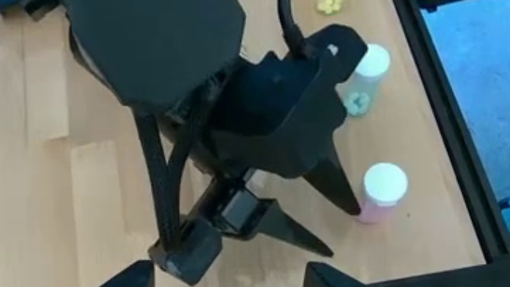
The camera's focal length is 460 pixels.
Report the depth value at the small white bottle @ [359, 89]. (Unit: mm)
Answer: 338
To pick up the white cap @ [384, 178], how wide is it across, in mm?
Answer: 27
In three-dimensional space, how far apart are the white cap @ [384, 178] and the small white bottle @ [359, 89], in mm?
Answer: 85
